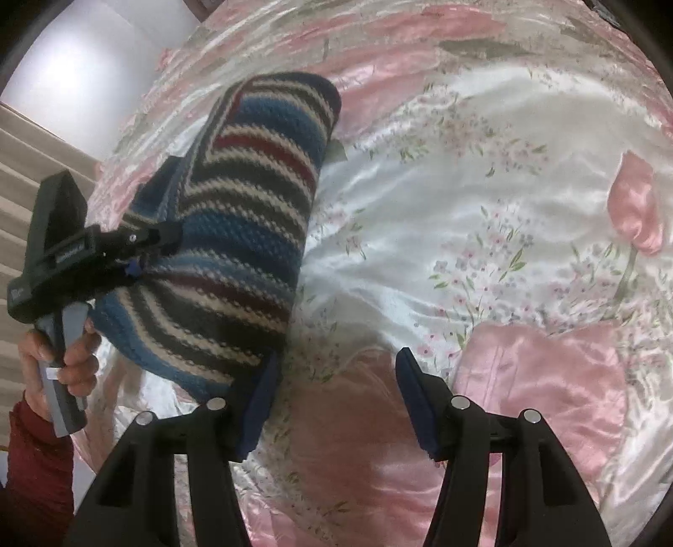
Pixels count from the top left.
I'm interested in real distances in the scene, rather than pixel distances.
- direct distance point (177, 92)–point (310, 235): 26.8 inches
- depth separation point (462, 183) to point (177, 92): 11.8 inches
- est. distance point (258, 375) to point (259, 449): 4.6 inches
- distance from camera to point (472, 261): 5.4 inches
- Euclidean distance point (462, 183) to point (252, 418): 6.9 inches
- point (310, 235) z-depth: 7.9 inches
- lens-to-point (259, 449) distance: 6.4 inches
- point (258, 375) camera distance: 3.7 inches
